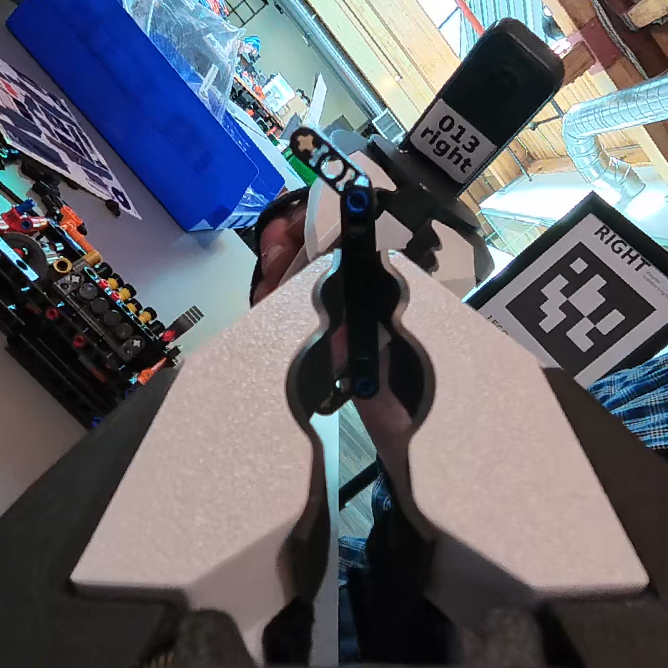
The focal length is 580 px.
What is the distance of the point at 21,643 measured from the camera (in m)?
0.061

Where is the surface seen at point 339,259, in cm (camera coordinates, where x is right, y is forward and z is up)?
(0.2, 12.6, 1.7)

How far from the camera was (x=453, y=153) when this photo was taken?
0.302 metres

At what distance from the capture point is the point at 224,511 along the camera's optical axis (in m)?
0.073

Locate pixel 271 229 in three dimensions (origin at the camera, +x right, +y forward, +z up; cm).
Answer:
(-2.7, 26.9, 5.0)

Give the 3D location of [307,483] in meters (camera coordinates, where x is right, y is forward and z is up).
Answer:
(-0.003, 0.076, -0.019)

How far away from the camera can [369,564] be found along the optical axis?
40.0 cm

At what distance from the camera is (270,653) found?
261 mm

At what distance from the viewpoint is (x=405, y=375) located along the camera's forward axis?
0.103 meters

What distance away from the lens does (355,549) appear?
43.2 centimetres

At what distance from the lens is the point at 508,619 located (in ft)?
0.196

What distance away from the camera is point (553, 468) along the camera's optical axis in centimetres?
7.6
